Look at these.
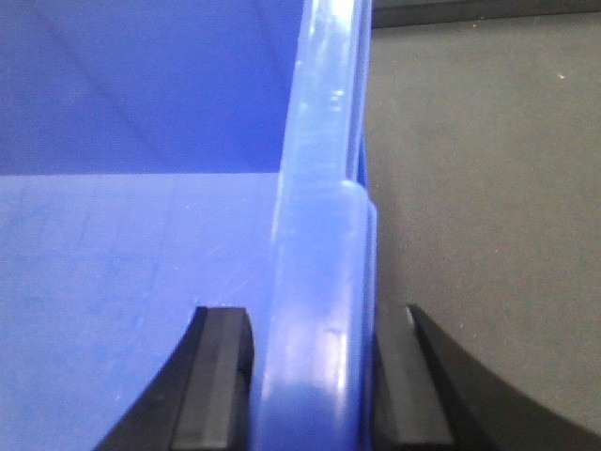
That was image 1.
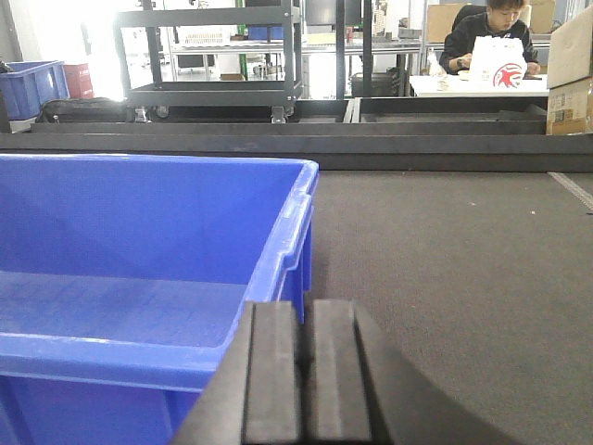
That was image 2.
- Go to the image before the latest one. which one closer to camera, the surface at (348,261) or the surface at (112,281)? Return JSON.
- {"result": "surface at (348,261)"}
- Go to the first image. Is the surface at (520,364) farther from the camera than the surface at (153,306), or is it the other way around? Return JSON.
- {"result": "surface at (520,364)"}
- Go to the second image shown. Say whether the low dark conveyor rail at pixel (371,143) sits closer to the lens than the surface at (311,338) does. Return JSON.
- {"result": false}
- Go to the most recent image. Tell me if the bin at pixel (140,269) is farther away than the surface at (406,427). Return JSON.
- {"result": true}
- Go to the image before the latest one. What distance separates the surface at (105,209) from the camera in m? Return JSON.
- {"result_m": 0.322}
